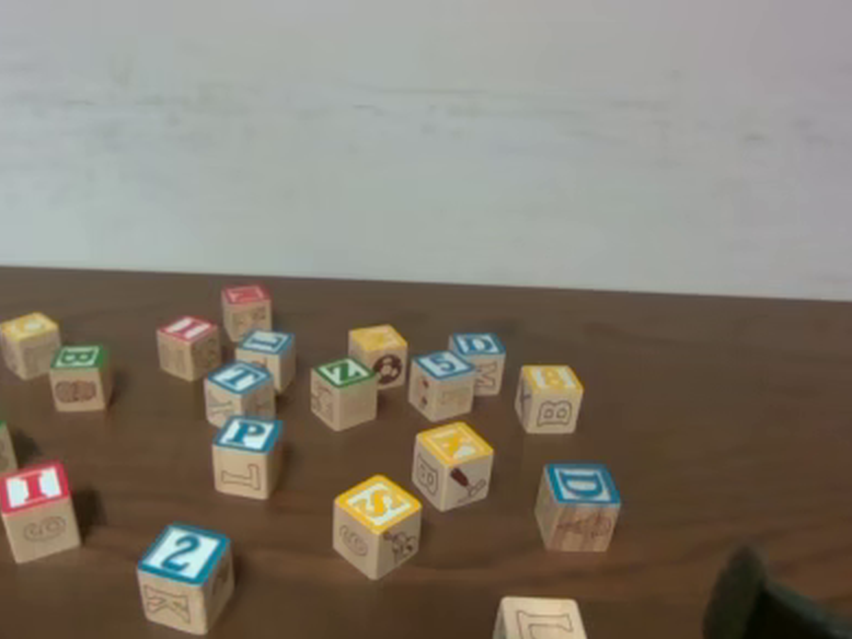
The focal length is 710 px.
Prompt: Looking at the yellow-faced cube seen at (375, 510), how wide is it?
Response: ~4.2 cm

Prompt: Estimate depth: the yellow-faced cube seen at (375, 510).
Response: ~31.1 cm

